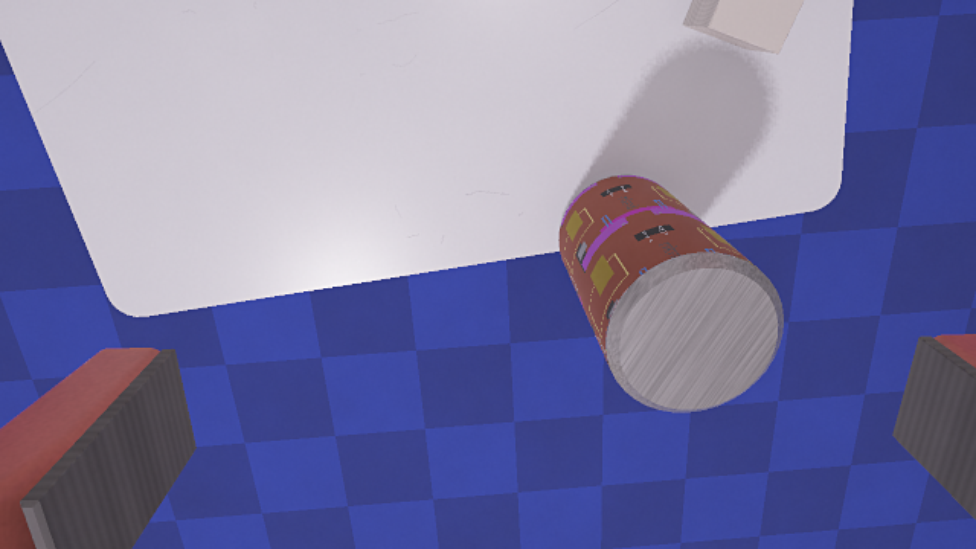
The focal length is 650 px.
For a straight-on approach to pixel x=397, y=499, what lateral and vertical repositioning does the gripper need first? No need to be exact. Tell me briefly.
Go 6 cm left and 23 cm down.

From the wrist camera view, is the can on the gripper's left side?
No

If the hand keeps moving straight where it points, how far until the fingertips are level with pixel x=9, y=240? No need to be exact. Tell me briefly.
I'd say 23 cm.

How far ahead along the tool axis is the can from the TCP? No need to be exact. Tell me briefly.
I'd say 12 cm.

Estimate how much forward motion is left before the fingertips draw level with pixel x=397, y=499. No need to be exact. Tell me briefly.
Roughly 24 cm.

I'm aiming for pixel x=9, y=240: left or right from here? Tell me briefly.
Should be left.

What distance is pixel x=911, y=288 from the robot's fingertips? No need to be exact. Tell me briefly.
The gap is 36 cm.

